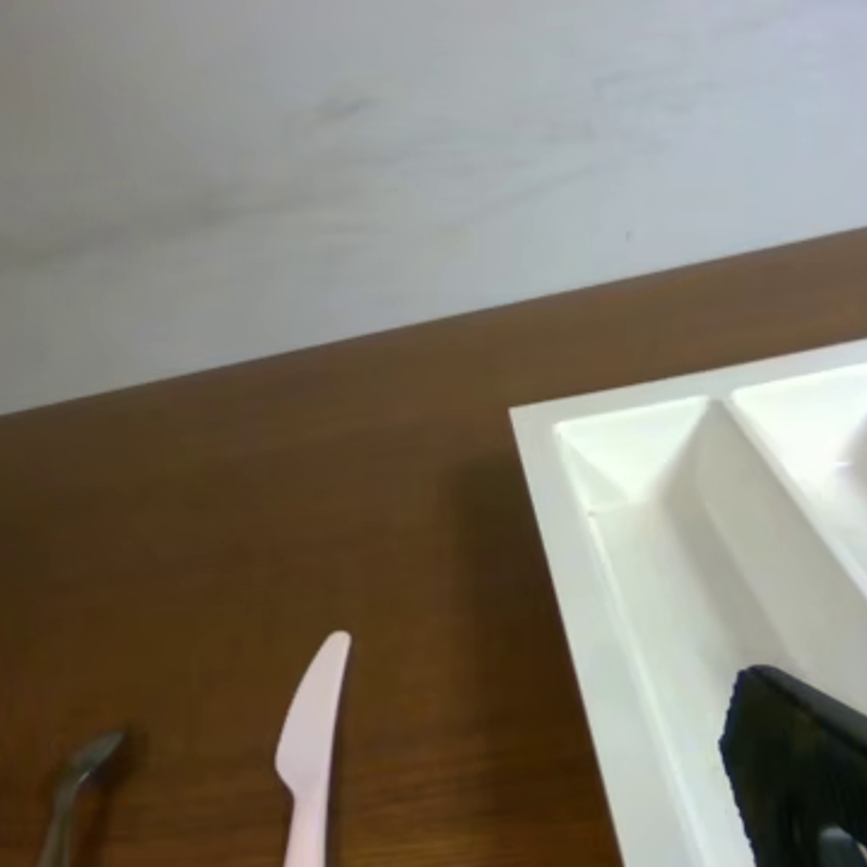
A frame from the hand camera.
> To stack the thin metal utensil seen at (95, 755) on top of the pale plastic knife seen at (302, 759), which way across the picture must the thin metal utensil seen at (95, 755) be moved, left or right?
Right
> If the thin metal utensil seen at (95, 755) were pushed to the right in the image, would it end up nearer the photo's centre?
Yes
